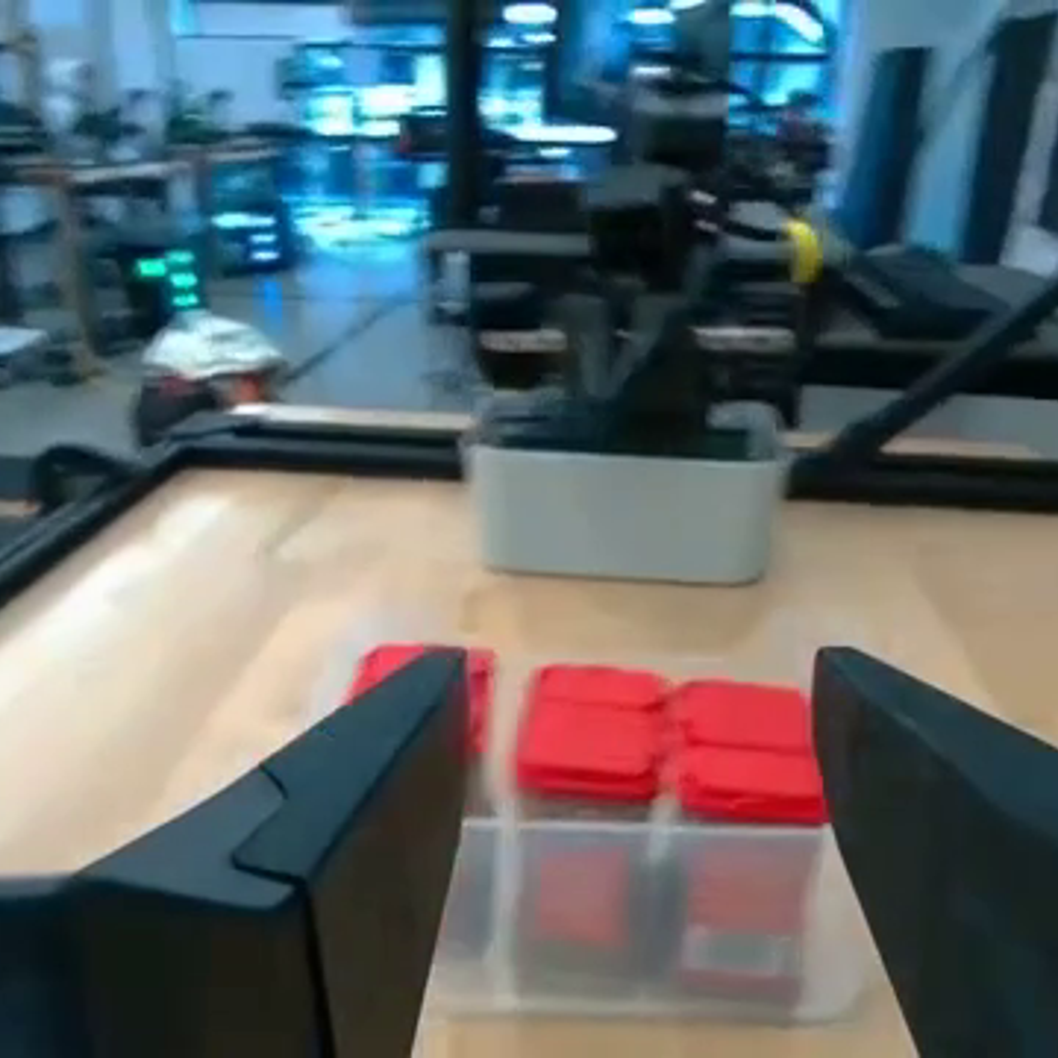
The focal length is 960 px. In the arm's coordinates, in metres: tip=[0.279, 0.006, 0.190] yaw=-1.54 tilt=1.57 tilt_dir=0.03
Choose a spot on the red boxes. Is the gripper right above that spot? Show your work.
Red boxes: pixel (601, 733)
Where the gripper would land: below the picture
Offset right in the picture ~ 0.007 m
Offset up in the picture ~ 0.161 m
Picture right, in the arm's axes = (cos(yaw), sin(yaw)) = (cos(-1.54), sin(-1.54)) = (0.031, -1.000)
Picture up, in the arm's axes = (-sin(yaw), cos(yaw)) = (1.000, 0.031)
Move = offset right * picture right + offset up * picture up = 0.007 * (0.031, -1.000) + 0.161 * (1.000, 0.031) = (0.161, -0.002) m
Goal = tip + move = (0.279, 0.006) + (0.161, -0.002) = (0.440, 0.004) m
Distance to move = sqrt(0.161**2 + (-0.002)**2) = 0.161 m
Lined up (within 0.02 m)? 0.161 >= 0.02, so no
